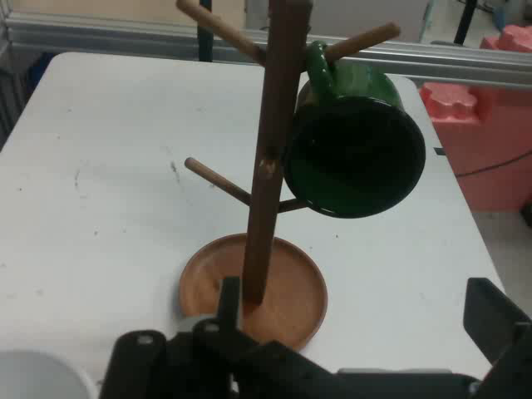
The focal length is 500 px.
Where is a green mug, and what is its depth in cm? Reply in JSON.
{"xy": [353, 161], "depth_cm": 38.5}
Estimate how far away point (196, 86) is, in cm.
80.6
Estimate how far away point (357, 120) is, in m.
0.38
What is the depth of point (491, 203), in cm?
147.3
